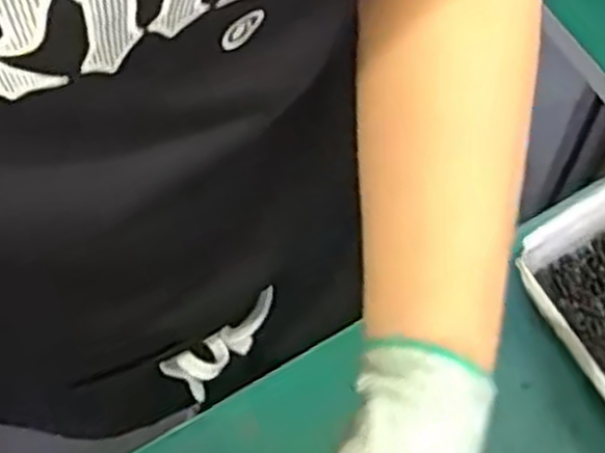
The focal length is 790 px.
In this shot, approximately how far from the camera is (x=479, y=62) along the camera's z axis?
319 millimetres

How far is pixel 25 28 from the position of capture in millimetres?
204

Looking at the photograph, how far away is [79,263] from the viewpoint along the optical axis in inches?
12.80

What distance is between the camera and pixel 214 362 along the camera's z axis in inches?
19.01

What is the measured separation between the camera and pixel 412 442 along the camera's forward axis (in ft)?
0.963

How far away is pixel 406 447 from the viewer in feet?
0.962

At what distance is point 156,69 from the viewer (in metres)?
0.257

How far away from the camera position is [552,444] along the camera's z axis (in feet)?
1.738

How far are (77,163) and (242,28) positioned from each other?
0.075m

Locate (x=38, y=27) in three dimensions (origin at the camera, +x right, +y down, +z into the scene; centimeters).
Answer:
(-6.7, -5.1, 20.5)

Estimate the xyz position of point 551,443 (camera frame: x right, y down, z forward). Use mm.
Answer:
(164, 141, 530)

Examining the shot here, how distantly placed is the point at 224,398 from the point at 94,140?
0.337 metres

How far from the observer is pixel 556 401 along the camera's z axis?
0.538 m

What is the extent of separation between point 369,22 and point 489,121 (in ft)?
0.229

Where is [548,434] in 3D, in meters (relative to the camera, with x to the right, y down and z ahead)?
(0.163, 0.136, 0.532)
